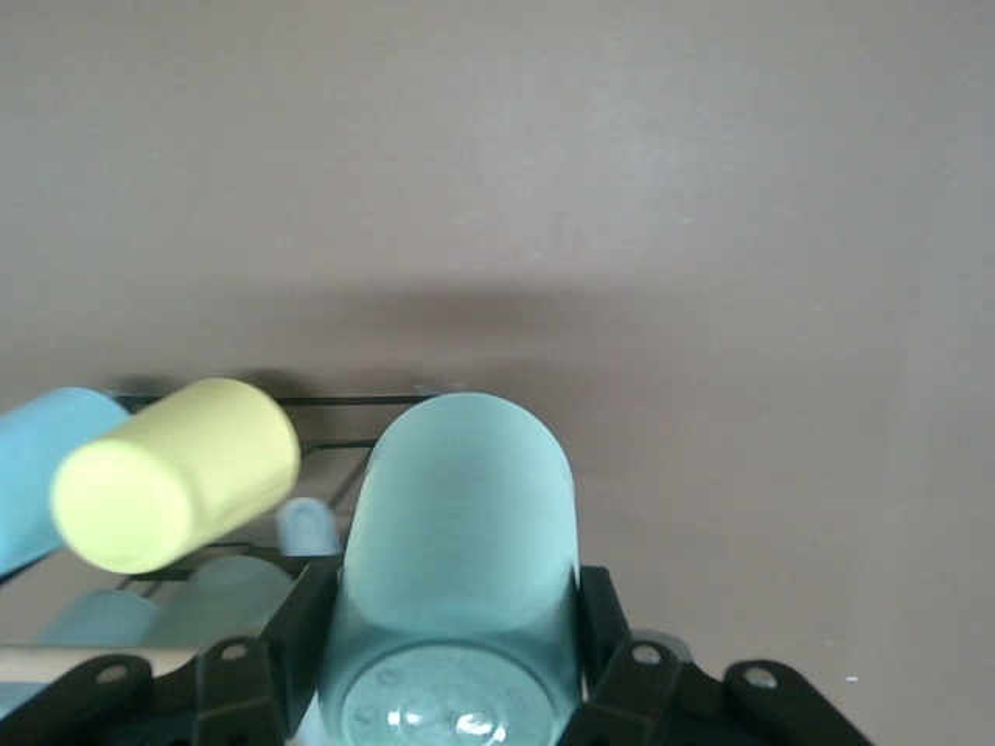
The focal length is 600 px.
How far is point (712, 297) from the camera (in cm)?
36.5
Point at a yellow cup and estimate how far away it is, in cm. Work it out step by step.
Position in the image: (205, 459)
Endpoints: (139, 413), (211, 541)
Span in pixels = √((211 − 139)² + (541 − 413)²) = 147 px
Physical span ≈ 6.3 cm
Distance = focal length × physical span / span in pixels = 600 × 6.3 / 147 = 25.7 cm
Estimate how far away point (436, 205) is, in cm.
35.8
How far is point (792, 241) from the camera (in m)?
0.355
